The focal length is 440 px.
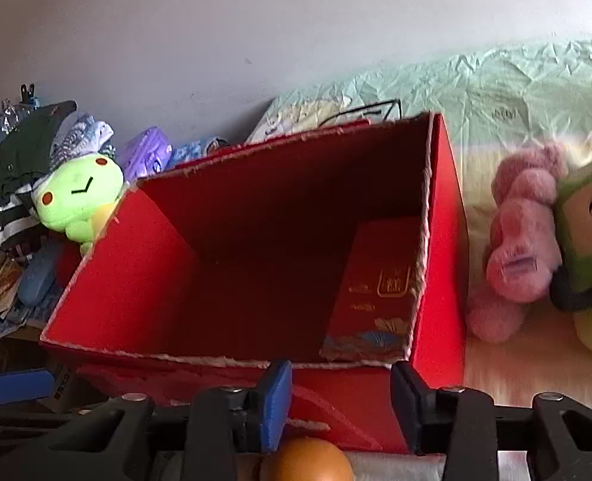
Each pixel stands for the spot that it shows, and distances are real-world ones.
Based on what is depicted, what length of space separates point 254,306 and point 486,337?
0.220 metres

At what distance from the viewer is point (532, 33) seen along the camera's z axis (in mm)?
542

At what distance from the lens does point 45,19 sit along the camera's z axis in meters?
0.756

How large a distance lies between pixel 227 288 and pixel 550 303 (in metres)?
0.308

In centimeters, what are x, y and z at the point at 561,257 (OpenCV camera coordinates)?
(16.6, 1.0, 24.4)

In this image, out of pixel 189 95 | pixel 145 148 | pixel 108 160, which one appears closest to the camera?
pixel 108 160

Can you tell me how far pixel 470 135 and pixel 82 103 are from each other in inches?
33.50

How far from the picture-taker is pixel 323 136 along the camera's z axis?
32.8cm

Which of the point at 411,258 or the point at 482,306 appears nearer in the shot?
the point at 482,306

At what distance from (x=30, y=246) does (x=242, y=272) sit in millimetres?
539

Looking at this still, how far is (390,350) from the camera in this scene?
276 millimetres

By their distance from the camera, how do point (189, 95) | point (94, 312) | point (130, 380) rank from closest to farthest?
point (130, 380) < point (94, 312) < point (189, 95)

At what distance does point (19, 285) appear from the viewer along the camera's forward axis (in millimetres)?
675

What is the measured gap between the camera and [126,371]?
24.0 cm

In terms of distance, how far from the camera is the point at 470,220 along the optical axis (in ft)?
1.242

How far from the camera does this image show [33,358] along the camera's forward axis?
120.7cm

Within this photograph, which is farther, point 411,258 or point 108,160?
point 108,160

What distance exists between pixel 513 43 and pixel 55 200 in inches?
27.61

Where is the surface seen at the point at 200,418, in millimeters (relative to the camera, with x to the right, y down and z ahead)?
(-19, 34, 80)

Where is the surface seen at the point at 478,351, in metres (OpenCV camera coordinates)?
(0.129, 0.079, 0.292)

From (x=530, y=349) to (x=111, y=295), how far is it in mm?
352

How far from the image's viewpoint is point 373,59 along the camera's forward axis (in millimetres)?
668

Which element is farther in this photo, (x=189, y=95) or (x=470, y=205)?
(x=189, y=95)
